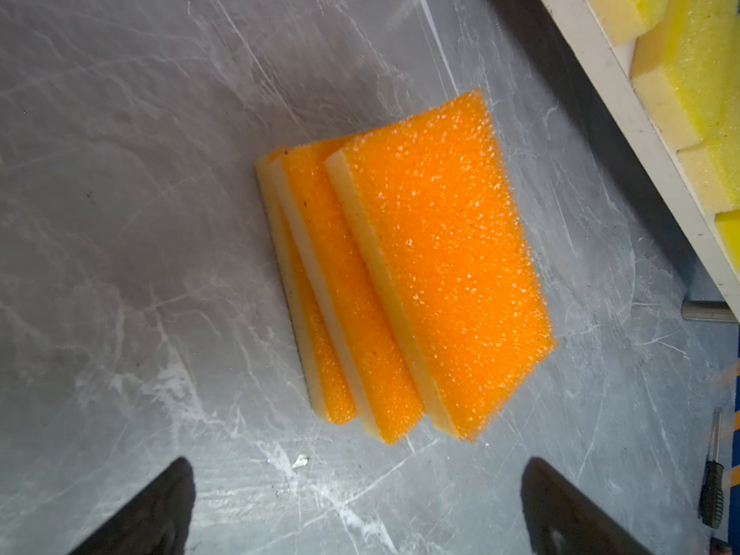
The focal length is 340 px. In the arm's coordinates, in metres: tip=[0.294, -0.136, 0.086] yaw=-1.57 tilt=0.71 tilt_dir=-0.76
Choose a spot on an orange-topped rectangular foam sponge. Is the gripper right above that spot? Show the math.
Orange-topped rectangular foam sponge: at (417, 175)
Going straight down, the gripper lands at: (272, 405)
Offset right in the image ~ 0.031 m
Offset up in the image ~ 0.088 m
Image right, in the arm's axes = (cos(yaw), sin(yaw)) = (cos(-1.57), sin(-1.57)) = (0.001, -1.000)
Image up, in the arm's axes = (-sin(yaw), cos(yaw)) = (1.000, 0.001)
Move = offset right * image right + offset up * image up = 0.031 * (0.001, -1.000) + 0.088 * (1.000, 0.001) = (0.088, -0.031) m
New position = tip + move = (0.294, -0.136) + (0.088, -0.031) = (0.382, -0.167) m
Distance to move = sqrt(0.088**2 + (-0.031)**2) = 0.093 m
Lined up (within 0.02 m)? 0.093 >= 0.02, so no
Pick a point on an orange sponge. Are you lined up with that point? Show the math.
Orange sponge: at (333, 403)
Going straight down, the gripper lands at: (272, 405)
Offset right in the image ~ 0.021 m
Offset up in the image ~ 0.002 m
Image right, in the arm's axes = (cos(yaw), sin(yaw)) = (cos(-1.57), sin(-1.57)) = (0.001, -1.000)
Image up, in the arm's axes = (-sin(yaw), cos(yaw)) = (1.000, 0.001)
Move = offset right * image right + offset up * image up = 0.021 * (0.001, -1.000) + 0.002 * (1.000, 0.001) = (0.002, -0.021) m
New position = tip + move = (0.294, -0.136) + (0.002, -0.021) = (0.296, -0.157) m
Distance to move = sqrt(0.002**2 + (-0.021)**2) = 0.021 m
Lined up (within 0.02 m)? 0.021 >= 0.02, so no
